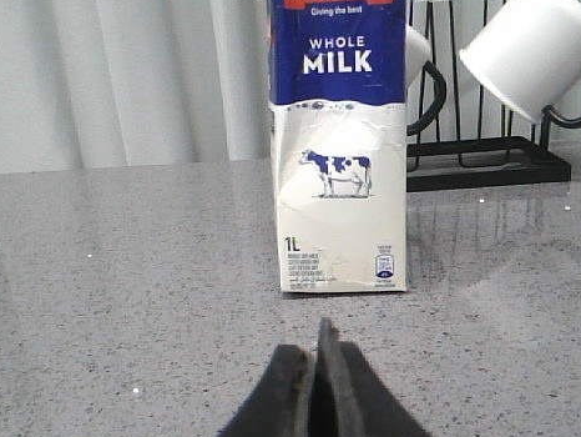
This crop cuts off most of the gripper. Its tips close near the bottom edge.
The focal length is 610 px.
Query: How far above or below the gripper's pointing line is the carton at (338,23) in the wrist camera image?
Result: Up: 6.9 cm
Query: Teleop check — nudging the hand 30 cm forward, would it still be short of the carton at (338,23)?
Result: No
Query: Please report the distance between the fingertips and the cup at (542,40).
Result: 44.8 cm
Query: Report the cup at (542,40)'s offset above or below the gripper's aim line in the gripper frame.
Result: Up: 5.4 cm
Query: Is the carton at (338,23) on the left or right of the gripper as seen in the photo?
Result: Right
